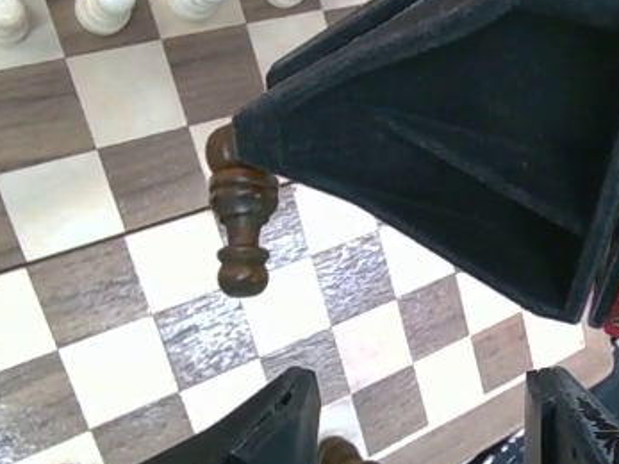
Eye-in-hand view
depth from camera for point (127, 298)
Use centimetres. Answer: 27.5 centimetres
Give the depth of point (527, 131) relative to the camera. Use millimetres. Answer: 127 millimetres
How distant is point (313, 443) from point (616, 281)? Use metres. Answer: 0.061 metres
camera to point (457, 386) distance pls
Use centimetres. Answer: 33.2 centimetres
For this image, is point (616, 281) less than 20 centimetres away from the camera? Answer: yes
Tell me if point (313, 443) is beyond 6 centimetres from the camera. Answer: yes
